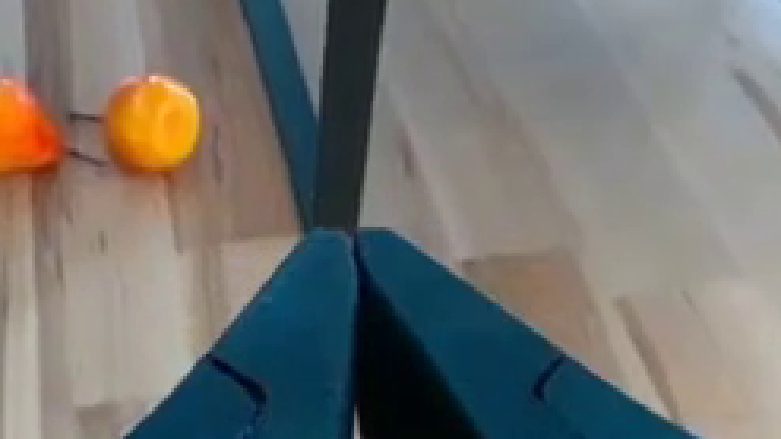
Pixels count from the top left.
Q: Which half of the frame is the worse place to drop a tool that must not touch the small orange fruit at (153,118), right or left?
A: left
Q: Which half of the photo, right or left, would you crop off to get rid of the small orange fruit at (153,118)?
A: left
